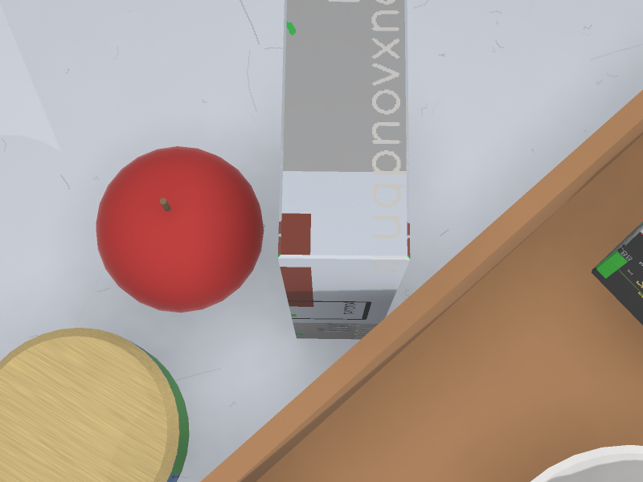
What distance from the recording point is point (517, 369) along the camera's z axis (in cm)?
38.5

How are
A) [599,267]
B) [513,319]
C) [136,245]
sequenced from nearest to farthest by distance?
[136,245]
[599,267]
[513,319]

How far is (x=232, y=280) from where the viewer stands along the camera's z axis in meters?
0.356

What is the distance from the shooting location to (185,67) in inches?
16.64

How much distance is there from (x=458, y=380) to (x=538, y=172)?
0.104 metres

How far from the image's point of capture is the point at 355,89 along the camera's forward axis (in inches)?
9.66

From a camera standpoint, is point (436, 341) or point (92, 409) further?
point (436, 341)

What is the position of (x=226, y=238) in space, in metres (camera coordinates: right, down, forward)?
(-0.037, -0.001, 0.345)

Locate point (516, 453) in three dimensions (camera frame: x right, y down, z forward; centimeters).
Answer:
(8.3, 9.0, 37.6)

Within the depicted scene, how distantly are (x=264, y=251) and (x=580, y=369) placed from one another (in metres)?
0.149

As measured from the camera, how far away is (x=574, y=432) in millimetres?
378

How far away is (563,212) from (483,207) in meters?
0.036

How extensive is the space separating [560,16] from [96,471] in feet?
0.971

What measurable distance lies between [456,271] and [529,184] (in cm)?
14.7

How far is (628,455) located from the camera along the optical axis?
33.8 centimetres

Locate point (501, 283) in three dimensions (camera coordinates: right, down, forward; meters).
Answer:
(0.080, 0.019, 0.394)

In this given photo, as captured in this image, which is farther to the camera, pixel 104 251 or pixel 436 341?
pixel 436 341

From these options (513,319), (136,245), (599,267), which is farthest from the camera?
(513,319)

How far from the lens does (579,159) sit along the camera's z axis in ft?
0.933

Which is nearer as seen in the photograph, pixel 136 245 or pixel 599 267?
pixel 136 245

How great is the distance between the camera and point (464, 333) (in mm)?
389

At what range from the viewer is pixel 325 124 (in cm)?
24.3

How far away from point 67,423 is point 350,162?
0.587ft
